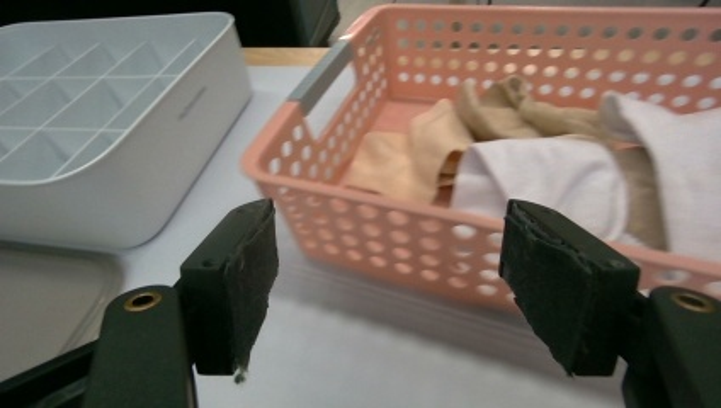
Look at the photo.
- camera-to-point at (514,41) distance (cm): 28
- estimated depth of the point at (718,274) (cm): 12
- the point at (138,160) compared to the point at (119,130), nearer: point at (138,160)
